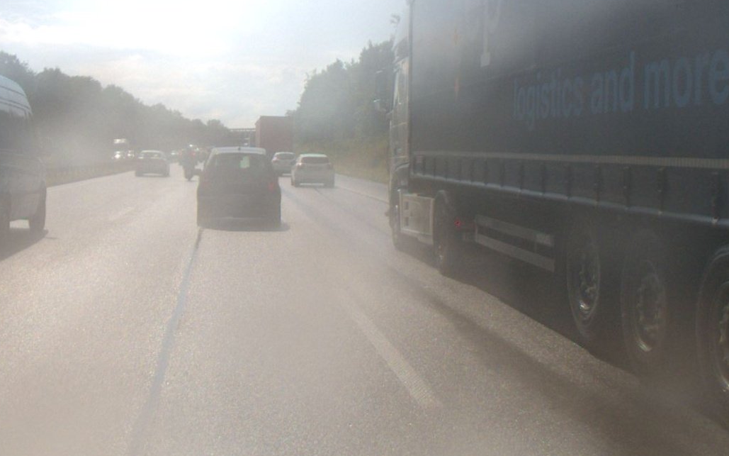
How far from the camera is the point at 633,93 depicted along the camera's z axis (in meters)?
8.14

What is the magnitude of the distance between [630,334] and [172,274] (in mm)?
7234

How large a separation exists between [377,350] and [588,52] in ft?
9.01

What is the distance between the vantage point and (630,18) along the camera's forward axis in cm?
824

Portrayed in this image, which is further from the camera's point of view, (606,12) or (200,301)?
(200,301)

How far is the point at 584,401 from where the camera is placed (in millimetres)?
7692

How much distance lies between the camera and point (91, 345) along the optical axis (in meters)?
9.01

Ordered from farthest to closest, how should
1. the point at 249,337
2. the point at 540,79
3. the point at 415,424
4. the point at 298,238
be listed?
the point at 298,238, the point at 540,79, the point at 249,337, the point at 415,424

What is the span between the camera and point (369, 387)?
7741 millimetres

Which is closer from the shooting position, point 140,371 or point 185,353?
point 140,371

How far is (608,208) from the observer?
28.4 feet

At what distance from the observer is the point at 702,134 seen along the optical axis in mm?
7012

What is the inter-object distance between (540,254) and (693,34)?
15.6 feet

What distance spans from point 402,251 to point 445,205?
342 centimetres

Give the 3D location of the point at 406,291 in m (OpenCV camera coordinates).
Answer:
(0.47, 0.69, 13.36)

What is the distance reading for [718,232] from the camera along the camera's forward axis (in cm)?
684

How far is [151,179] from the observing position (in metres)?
65.1

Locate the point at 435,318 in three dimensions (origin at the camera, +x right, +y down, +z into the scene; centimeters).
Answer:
(68, 82, 1122)

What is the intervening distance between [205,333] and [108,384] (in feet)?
7.23

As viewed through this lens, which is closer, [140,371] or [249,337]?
[140,371]

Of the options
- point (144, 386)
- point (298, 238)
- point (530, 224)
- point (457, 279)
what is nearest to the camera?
point (144, 386)

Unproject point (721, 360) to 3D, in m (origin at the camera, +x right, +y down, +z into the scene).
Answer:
(2.10, 0.74, 7.07)

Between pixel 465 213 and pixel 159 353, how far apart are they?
592 cm
